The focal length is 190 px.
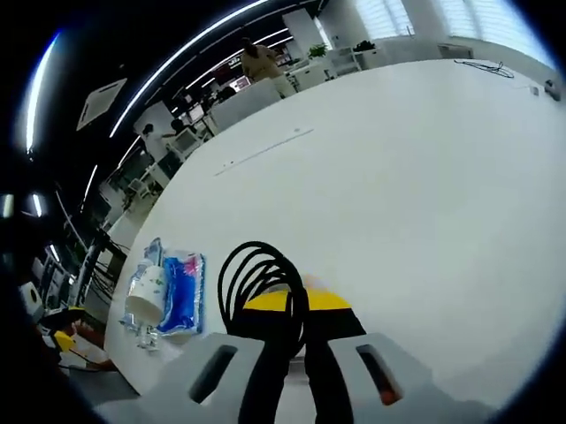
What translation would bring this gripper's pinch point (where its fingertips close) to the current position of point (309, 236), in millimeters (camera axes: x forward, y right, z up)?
(78, 8, 23)

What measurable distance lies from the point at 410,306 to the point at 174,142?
332.1 centimetres

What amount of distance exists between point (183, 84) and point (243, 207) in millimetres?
5835

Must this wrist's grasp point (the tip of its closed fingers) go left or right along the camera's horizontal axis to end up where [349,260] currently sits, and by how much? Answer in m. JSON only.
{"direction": "right", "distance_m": 0.043}

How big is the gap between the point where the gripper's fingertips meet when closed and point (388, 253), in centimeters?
8.1

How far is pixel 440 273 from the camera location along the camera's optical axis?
111 millimetres

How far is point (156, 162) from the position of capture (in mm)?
2950

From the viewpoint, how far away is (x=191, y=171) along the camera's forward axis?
2.250 ft

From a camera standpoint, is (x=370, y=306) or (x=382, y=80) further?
(x=382, y=80)

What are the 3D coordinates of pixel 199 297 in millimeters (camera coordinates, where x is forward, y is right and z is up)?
(205, -122, -120)

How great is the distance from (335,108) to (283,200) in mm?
344

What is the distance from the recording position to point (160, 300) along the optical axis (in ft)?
0.60

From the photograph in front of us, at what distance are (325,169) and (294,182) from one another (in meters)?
0.05

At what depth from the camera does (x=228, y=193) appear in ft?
1.21

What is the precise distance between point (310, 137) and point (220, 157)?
14.01 inches

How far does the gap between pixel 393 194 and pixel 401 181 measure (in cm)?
2.4

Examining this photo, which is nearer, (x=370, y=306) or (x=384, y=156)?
(x=370, y=306)

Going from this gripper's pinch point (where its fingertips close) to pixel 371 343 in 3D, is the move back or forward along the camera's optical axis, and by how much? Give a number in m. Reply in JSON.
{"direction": "back", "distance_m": 0.075}

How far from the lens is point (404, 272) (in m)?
0.13

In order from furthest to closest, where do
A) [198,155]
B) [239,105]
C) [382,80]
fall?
[239,105] > [198,155] > [382,80]

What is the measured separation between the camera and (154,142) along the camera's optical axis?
8.910 ft

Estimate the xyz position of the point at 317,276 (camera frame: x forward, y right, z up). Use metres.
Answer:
(0.167, 0.025, -0.066)

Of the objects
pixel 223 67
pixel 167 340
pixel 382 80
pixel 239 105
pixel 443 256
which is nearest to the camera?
pixel 443 256

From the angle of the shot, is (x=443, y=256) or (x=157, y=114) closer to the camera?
(x=443, y=256)

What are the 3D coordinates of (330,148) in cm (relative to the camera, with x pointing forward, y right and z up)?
(31.2, 6.7, 10.2)

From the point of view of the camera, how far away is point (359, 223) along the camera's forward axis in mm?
187

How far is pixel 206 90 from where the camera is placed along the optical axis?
4.05 meters
